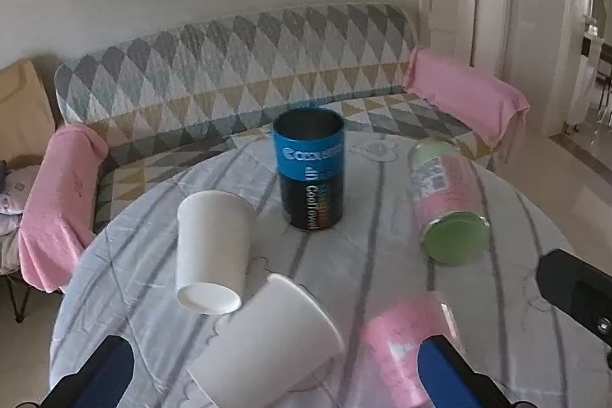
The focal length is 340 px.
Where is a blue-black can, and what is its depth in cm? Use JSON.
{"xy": [310, 152], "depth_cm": 27.8}
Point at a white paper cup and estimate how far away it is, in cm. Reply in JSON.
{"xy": [282, 333], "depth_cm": 20.1}
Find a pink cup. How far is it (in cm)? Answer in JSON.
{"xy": [393, 336], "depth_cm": 19.8}
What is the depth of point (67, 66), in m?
1.037
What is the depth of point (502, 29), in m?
1.732
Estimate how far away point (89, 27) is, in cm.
102.6
